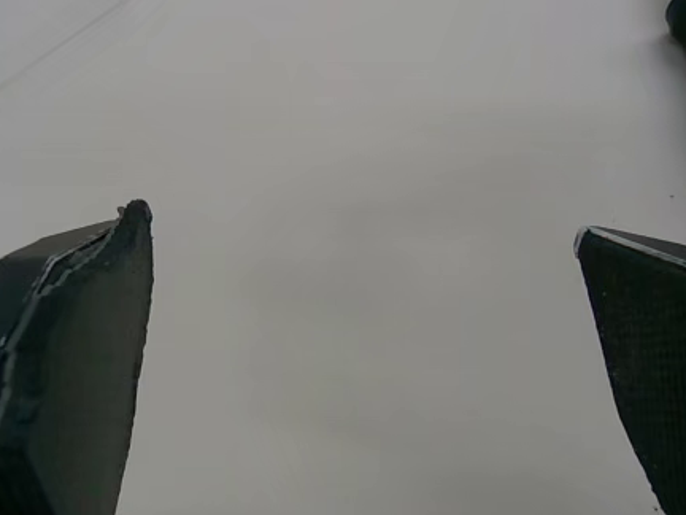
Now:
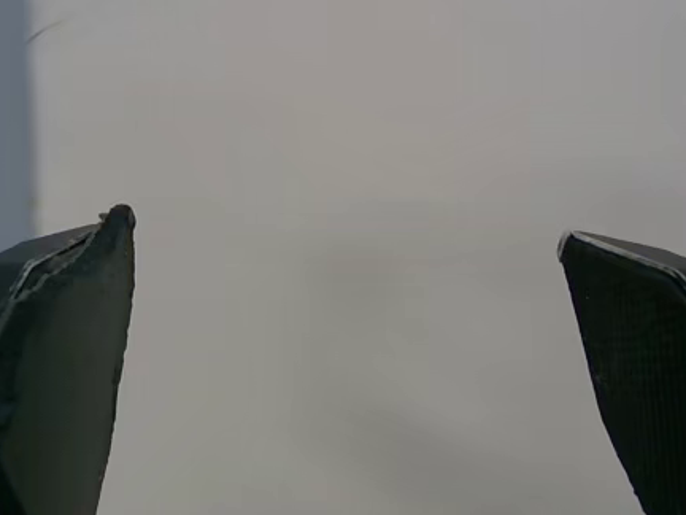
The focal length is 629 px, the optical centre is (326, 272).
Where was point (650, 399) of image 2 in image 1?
on the gripper
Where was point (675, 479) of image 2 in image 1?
on the gripper
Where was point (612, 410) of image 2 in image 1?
on the gripper
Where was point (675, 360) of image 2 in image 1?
on the gripper
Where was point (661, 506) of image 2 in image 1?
on the gripper
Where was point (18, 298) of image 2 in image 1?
on the gripper
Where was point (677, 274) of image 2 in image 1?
on the gripper
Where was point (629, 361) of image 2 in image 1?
on the gripper
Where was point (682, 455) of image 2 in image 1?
on the gripper
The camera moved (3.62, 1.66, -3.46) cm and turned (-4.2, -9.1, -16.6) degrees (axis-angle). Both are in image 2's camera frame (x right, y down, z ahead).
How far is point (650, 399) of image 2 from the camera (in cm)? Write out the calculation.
Same point in image 1: it moves with the camera, so can't triangulate
Depth ~ 7.6 cm
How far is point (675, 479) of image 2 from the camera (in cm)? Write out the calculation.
Same point in image 1: it moves with the camera, so can't triangulate
Depth ~ 7.1 cm
